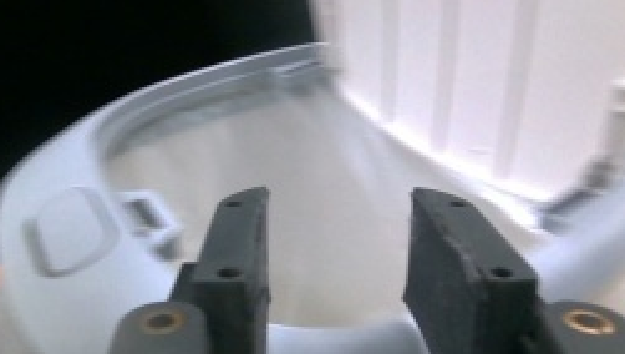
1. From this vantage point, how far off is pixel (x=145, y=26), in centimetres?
121.4 centimetres or so.
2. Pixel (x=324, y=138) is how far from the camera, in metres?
Looks like 0.270 metres.
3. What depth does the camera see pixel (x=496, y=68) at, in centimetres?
19.8 centimetres, roughly.
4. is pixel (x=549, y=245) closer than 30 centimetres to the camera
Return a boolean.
True
